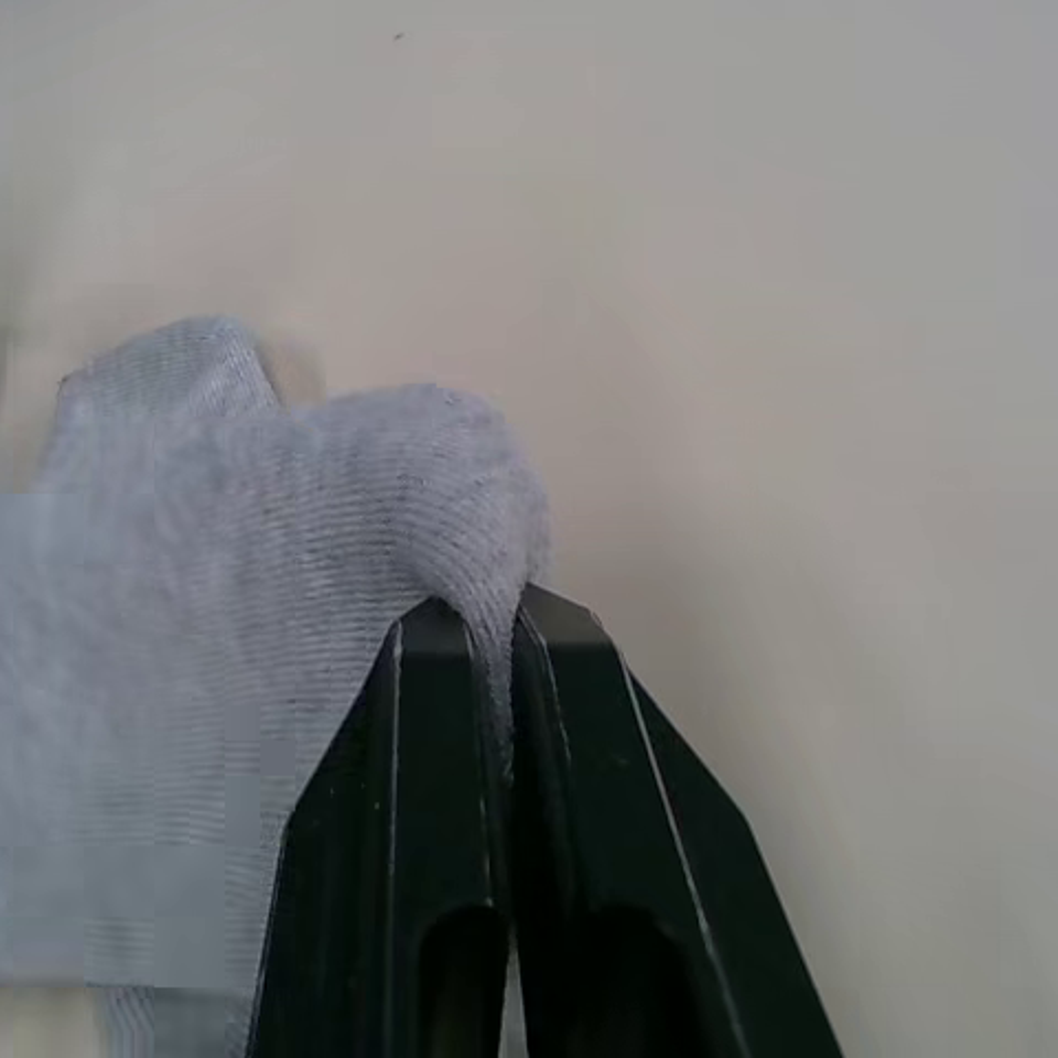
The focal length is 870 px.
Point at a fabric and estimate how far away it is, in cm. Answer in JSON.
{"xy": [47, 710], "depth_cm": 15.1}
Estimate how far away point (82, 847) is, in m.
0.143
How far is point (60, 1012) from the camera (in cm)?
14.4
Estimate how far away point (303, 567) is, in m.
0.114
